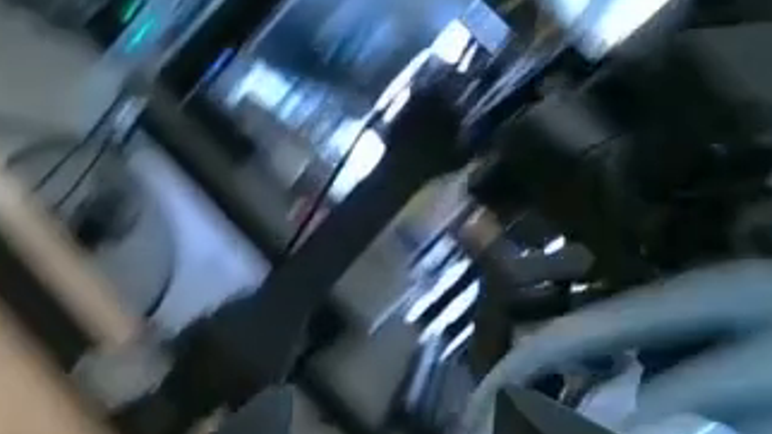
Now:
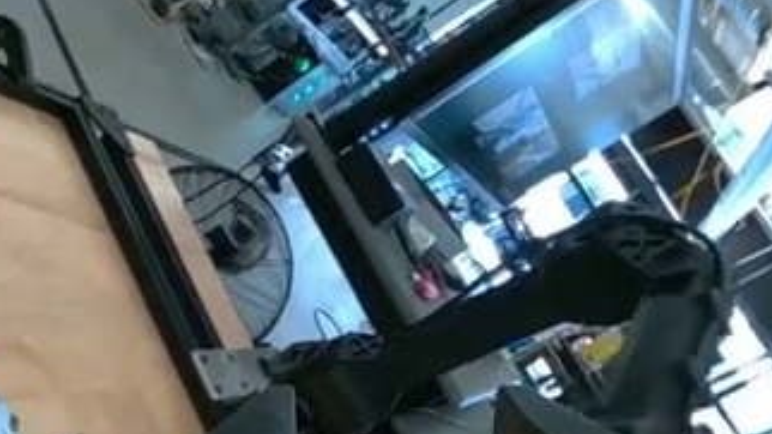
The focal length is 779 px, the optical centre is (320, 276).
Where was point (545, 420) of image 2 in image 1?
on the gripper
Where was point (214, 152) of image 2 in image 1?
[63, 120]
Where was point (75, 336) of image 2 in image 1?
out of view
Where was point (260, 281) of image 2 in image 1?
[146, 242]
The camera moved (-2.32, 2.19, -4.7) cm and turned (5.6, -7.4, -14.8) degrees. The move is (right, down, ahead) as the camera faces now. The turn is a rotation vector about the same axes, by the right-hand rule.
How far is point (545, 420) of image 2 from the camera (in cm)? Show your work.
Match in image 1: it moves with the camera, so can't triangulate
Estimated depth: about 9.3 cm
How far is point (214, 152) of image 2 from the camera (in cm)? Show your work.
Match in image 1: (63, 120)
Lens distortion: small
With the camera's turn undone = (63, 120) rotated by (-5.6, 7.4, 14.8) degrees = (209, 156)
Parallax in x = 209 - 214 = -5 px, too small to triangulate
Estimated depth: about 367.2 cm
